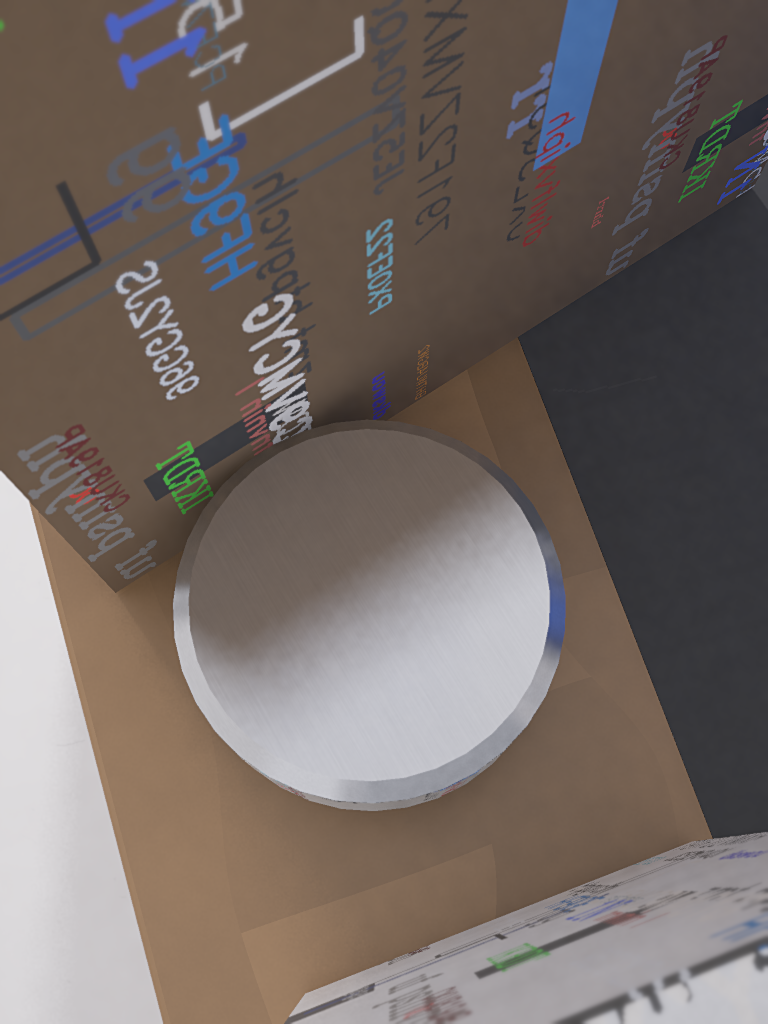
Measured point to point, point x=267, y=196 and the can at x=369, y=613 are 3.8 inches apart.
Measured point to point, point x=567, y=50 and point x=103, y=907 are 33.2 inches apart.
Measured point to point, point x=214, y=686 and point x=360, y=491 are 2.1 inches apart.
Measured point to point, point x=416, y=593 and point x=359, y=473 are 1.2 inches apart.
